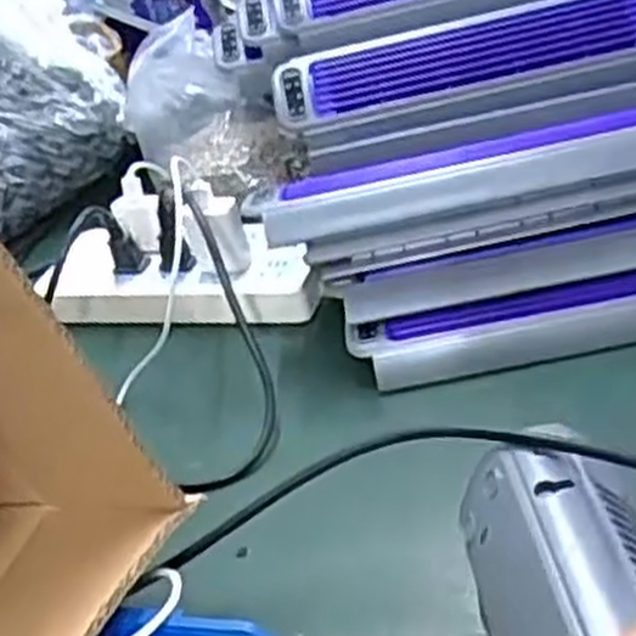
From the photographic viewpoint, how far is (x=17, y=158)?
34.99 inches

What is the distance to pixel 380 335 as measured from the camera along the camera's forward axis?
63.2cm

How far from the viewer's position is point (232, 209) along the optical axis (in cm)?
71.0

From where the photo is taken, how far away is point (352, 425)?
0.614m

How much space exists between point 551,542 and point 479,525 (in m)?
0.053

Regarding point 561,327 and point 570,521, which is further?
point 561,327

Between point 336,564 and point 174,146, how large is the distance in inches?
19.66

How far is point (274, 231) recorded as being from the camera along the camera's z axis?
24.72 inches

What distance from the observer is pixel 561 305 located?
24.46 inches

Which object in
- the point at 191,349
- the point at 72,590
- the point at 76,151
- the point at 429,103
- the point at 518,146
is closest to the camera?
the point at 72,590

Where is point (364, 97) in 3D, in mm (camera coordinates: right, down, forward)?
(34, -160, 691)

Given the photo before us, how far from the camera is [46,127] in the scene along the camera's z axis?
88.9 cm

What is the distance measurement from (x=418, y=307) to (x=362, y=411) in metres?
0.082

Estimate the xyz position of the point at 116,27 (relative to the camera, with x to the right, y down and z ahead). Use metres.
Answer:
(-0.255, -0.369, 1.229)

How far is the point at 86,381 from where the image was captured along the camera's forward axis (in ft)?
1.440

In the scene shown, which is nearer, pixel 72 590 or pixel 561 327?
pixel 72 590

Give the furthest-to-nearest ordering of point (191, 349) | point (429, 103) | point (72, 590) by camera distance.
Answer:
point (191, 349) → point (429, 103) → point (72, 590)

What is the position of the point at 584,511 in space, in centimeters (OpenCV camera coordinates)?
(11.5, 8.4, 41.0)

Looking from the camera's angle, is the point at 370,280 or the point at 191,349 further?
the point at 191,349

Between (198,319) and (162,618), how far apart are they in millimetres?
340

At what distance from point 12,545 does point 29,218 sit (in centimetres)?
43.5

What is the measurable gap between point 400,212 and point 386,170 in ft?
0.126

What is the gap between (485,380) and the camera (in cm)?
62.0
